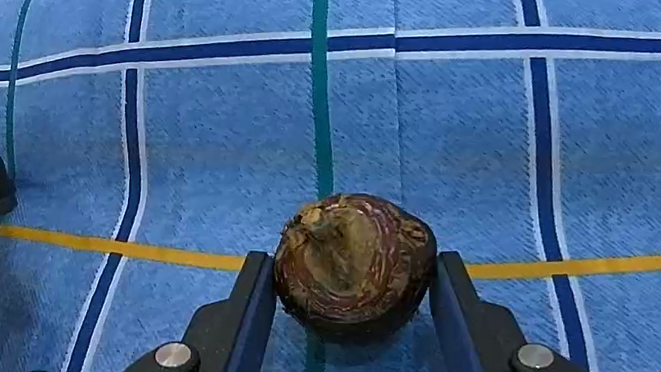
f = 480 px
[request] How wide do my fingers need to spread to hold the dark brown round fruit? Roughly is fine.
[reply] roughly 4 cm
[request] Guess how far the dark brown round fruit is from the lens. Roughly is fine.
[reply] roughly 10 cm
